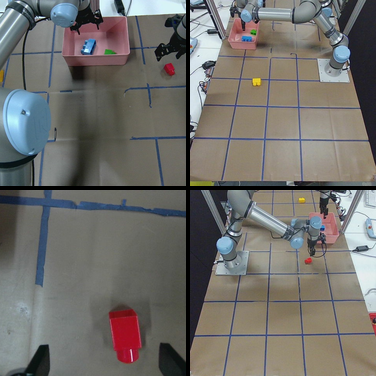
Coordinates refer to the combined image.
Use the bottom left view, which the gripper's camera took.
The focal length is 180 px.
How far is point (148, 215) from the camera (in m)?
0.218
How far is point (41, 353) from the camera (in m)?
0.129
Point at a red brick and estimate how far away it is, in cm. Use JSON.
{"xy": [124, 335], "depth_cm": 19.8}
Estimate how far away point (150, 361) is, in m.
0.231
